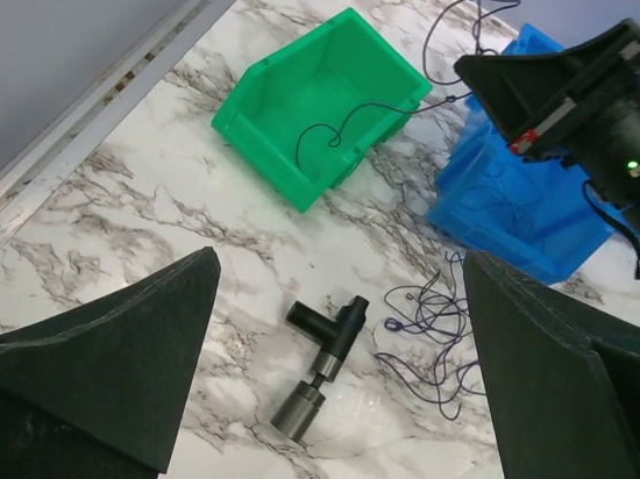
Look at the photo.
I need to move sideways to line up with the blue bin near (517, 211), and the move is 19 centimetres to the right.
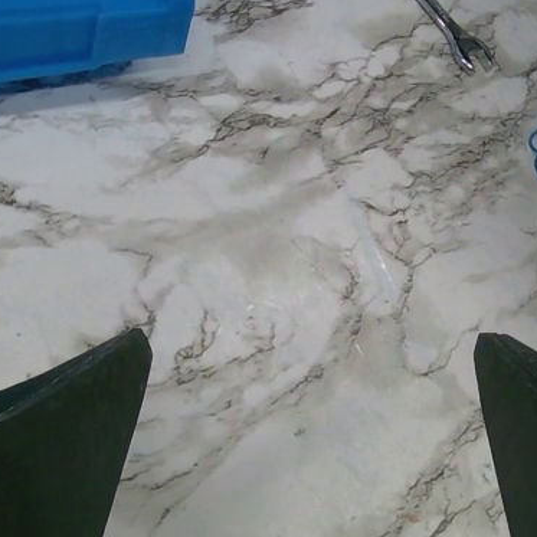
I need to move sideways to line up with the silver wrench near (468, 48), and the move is 9 centimetres to the right.
